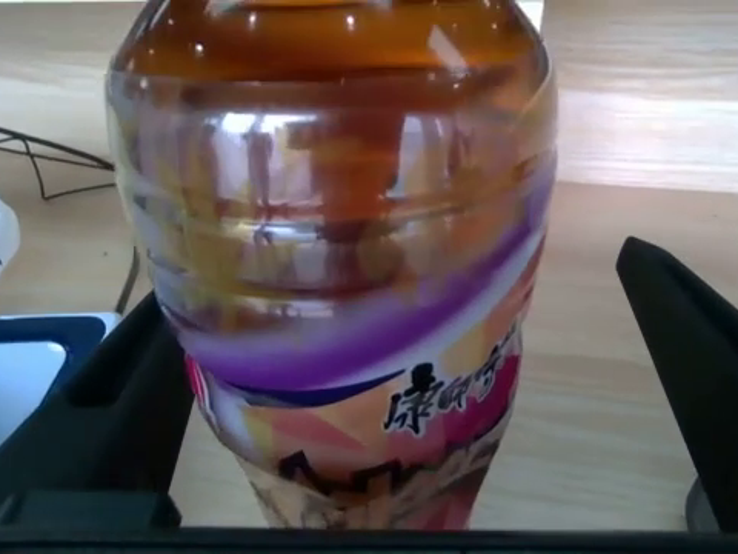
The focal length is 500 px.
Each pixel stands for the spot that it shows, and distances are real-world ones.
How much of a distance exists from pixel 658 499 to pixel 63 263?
0.381 metres

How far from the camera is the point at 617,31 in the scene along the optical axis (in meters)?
0.356

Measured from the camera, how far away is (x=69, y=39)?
0.494m

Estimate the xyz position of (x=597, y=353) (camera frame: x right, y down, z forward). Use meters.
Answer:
(0.115, 0.039, 0.248)

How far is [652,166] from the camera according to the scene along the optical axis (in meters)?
0.405

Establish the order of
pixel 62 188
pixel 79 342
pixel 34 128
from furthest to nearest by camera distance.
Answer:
pixel 34 128
pixel 62 188
pixel 79 342

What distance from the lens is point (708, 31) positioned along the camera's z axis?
13.44 inches

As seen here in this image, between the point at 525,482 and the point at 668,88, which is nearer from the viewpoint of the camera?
the point at 525,482

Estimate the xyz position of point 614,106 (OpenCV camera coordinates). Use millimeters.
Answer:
(195, -135, 387)

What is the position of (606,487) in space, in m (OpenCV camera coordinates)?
(0.094, 0.083, 0.194)

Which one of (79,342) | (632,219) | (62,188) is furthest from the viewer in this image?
(62,188)

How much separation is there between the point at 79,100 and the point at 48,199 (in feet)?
0.448

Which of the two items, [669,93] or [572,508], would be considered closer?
[572,508]

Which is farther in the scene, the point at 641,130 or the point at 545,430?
the point at 641,130

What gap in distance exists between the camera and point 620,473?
7.80 inches

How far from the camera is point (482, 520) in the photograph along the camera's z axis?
190 millimetres

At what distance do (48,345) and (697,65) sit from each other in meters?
0.436

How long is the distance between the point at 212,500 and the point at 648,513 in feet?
0.561

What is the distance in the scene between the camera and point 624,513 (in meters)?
0.186

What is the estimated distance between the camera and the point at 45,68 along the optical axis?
518 millimetres

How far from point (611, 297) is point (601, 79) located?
0.196 metres

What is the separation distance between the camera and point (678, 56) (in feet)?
1.168

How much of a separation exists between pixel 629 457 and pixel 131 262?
327 mm
